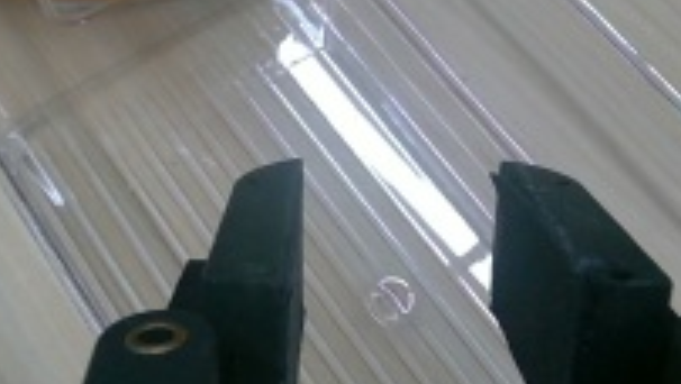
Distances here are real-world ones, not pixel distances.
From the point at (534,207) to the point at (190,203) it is 18.2 cm.
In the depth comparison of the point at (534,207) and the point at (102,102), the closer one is the point at (534,207).
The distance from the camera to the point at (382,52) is 28.4 cm.
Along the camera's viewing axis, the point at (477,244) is 25.7 cm out.
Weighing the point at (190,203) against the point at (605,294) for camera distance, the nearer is the point at (605,294).
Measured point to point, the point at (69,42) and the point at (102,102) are 3.0 cm apart.
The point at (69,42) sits 27.4 cm from the camera.
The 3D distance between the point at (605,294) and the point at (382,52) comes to 22.1 cm.
